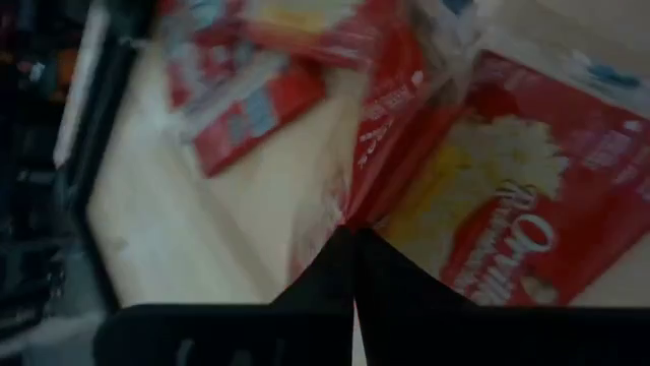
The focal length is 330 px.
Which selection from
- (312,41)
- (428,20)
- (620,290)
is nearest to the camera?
(620,290)

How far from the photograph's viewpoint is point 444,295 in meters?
0.063

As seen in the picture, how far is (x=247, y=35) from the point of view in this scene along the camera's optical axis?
28.5 cm

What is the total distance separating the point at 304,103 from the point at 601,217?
7.29 inches

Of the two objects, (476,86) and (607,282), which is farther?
(476,86)

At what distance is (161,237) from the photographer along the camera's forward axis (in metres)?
0.385

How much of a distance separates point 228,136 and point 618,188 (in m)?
0.270

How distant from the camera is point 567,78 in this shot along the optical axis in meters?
0.151

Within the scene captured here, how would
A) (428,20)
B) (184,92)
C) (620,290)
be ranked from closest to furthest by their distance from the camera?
1. (620,290)
2. (428,20)
3. (184,92)

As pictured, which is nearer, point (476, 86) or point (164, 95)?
point (476, 86)

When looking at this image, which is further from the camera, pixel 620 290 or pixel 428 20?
pixel 428 20

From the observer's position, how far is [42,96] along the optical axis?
8.589 feet

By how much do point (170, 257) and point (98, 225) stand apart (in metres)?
0.231

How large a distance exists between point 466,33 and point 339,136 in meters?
0.098

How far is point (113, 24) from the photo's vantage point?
0.425m

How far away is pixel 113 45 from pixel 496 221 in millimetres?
508

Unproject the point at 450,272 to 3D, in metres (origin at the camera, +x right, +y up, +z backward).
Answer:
(0.066, -0.046, -0.175)

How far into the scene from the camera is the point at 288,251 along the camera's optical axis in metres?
0.258

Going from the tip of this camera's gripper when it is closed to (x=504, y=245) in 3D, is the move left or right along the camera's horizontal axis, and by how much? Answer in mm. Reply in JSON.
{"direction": "right", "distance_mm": 77}

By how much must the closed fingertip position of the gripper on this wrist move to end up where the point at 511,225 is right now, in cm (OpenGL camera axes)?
(8.0, 0.0, -5.0)

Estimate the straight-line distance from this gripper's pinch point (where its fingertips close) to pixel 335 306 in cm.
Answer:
5.2

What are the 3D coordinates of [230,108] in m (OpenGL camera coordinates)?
(-0.088, 0.071, -0.296)

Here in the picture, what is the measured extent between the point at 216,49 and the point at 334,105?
0.507 feet

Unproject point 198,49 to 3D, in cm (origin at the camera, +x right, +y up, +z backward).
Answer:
(-13.1, 13.9, -33.2)

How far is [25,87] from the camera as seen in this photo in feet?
8.536

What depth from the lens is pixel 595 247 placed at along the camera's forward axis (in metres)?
0.141

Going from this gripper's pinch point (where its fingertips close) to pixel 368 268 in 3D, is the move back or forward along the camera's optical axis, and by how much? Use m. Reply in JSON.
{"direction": "back", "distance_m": 0.030}
